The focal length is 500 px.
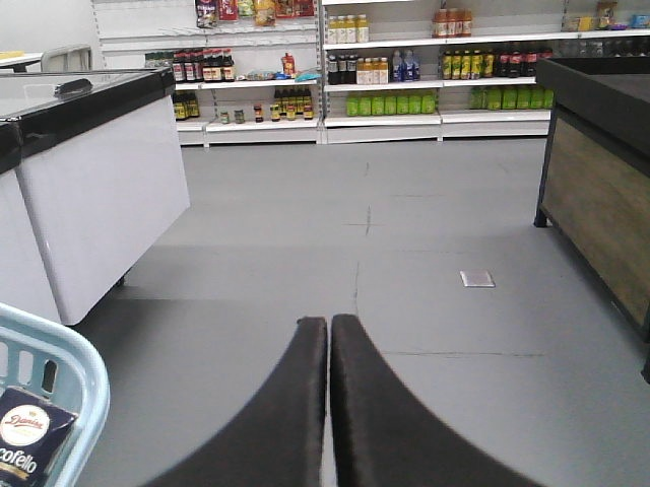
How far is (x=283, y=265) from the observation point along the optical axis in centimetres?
216.2

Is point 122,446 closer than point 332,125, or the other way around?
point 122,446

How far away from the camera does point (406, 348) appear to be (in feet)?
5.304

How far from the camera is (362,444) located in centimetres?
6.9

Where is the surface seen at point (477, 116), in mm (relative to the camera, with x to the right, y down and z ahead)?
(1182, -855, 3861)

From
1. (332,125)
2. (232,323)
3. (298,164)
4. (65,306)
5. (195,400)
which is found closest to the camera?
(65,306)

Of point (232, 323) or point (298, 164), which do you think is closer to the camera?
point (232, 323)

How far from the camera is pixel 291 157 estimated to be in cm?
366.4

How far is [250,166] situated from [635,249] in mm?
2521

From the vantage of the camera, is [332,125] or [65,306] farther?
[332,125]

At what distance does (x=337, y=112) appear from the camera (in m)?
4.195

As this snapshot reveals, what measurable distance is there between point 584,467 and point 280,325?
38.54 inches

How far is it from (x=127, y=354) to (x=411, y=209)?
1586 mm

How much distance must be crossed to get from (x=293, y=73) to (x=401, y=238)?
221.8cm

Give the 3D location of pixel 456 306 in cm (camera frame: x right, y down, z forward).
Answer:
(47.9, 28.7, 181.5)

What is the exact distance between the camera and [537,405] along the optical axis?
137.2 cm

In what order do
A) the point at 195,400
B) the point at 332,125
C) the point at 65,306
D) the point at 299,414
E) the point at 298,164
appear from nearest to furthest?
the point at 299,414, the point at 65,306, the point at 195,400, the point at 298,164, the point at 332,125

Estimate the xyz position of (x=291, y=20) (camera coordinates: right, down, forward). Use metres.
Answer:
(-0.248, -1.637, 3.989)

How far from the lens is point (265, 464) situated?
0.062 meters

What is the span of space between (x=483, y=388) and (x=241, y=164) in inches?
100.00

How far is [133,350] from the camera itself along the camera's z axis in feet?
5.489

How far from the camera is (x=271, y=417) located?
0.248 ft

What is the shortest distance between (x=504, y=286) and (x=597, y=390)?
0.567 metres
